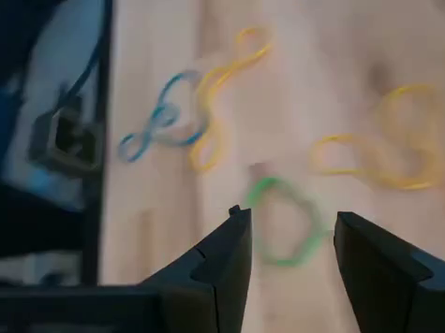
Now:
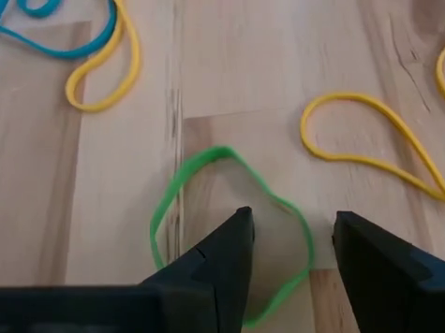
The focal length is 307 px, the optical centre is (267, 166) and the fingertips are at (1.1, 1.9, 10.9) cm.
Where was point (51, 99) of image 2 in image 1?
[179, 169]
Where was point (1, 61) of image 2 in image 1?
[154, 152]
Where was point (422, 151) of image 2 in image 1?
[377, 161]
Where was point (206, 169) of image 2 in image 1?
[263, 191]
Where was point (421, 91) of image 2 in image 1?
[376, 126]
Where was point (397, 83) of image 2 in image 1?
[363, 124]
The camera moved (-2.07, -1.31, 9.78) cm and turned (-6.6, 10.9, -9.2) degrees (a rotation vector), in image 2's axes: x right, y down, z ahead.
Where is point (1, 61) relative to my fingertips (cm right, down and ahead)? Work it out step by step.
Same point in image 1: (154, 152)
Lens distortion: small
With the camera's turn undone = (154, 152) rotated by (6.6, -10.9, 9.2) degrees = (87, 88)
Shift in x = 87 − 1 = 86 px
Pixels from centre = 87 − 267 = -180 px
Depth = (focal length × move right − pixels from centre × move ahead) ÷ shift = (307 × (-2.07) − (-180) × 9.78) ÷ 86 = (-635.49 − (-1760.4)) ÷ 86 = 1124.91 ÷ 86 = 13.1 cm
Right of the camera = (x − centre x) × depth ÷ focal length = (1 − 267) × 13.1 ÷ 307 = -11.4 cm
Down from the camera = (y − centre y) × depth ÷ focal length = (61 − 166) × 13.1 ÷ 307 = -4.5 cm
From the fingertips = (right, down, depth) − fingertips = (-11.4, -4.5, 13.1) − (1.1, 1.9, 10.9) = (-12.5, -6.4, 2.2) cm
Is that point where the fingertips would close? no
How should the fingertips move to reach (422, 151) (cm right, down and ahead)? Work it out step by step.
Same point in image 1: (377, 161)
Lens distortion: small
With the camera's turn undone = (377, 161) rotated by (6.6, -10.9, 9.2) degrees = (317, 139)
Shift in x = 317 − 422 = -105 px
Pixels from centre = 317 − 267 = 50 px
Depth = (focal length × move right − pixels from centre × move ahead) ÷ shift = (307 × (-2.07) − 50 × 9.78) ÷ (-105) = (-635.49 − 489) ÷ (-105) = -1124.49 ÷ (-105) = 10.7 cm
Right of the camera = (x − centre x) × depth ÷ focal length = (422 − 267) × 10.7 ÷ 307 = 5.4 cm
Down from the camera = (y − centre y) × depth ÷ focal length = (151 − 166) × 10.7 ÷ 307 = -0.5 cm
From the fingertips = (right, down, depth) − fingertips = (5.4, -0.5, 10.7) − (1.1, 1.9, 10.9) = (4.3, -2.4, -0.2) cm
Is that point where the fingertips would close? no
